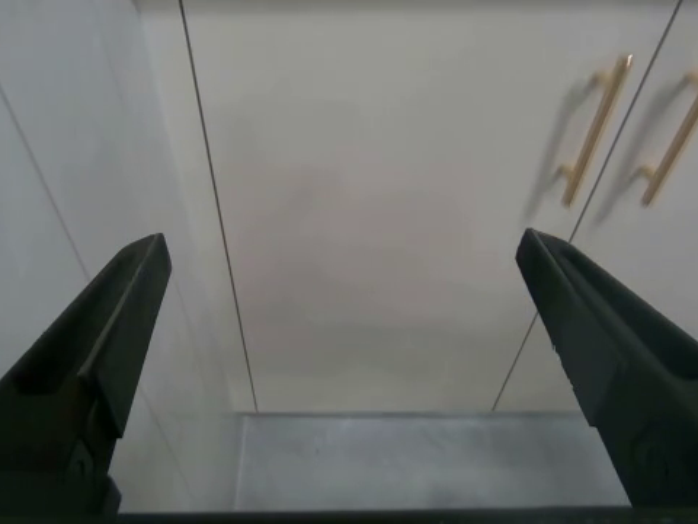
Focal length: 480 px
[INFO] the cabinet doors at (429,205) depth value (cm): 51.1
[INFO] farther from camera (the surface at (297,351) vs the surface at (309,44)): surface at (297,351)
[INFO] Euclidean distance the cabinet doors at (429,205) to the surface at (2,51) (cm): 39.8
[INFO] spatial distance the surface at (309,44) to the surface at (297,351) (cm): 43.0
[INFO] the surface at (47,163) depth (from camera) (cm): 22.3
